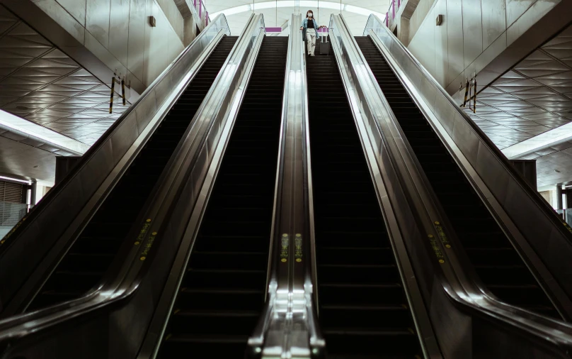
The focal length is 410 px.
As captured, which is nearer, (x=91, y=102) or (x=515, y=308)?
(x=515, y=308)

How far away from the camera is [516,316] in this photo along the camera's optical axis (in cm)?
249

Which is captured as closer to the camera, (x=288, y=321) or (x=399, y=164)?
(x=288, y=321)

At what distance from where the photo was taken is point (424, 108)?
299 inches

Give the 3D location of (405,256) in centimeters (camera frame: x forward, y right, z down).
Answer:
(398, 117, 75)

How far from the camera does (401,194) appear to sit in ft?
15.0

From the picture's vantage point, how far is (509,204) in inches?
186

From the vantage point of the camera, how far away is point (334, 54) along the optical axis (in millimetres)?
11734

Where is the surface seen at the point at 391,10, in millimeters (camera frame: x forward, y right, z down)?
(15016, 3909, -6210)

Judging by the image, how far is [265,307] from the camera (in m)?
2.60

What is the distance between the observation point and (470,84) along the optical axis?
24.9ft

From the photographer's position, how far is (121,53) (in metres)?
7.39

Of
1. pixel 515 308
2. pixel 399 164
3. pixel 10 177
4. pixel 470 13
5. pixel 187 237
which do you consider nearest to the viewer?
pixel 515 308

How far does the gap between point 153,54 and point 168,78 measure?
1.63m

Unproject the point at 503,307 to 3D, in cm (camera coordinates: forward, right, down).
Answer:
(279, 149, 88)

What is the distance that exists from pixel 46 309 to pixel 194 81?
7.55 m

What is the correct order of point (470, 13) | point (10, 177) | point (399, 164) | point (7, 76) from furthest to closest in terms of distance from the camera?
point (10, 177), point (470, 13), point (7, 76), point (399, 164)

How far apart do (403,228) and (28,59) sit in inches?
222

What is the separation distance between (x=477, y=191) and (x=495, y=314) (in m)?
2.91

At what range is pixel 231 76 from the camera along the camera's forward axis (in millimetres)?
8594

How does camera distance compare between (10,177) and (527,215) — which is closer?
(527,215)

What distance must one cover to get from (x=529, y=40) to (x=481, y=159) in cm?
174

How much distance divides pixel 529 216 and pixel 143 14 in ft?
26.6
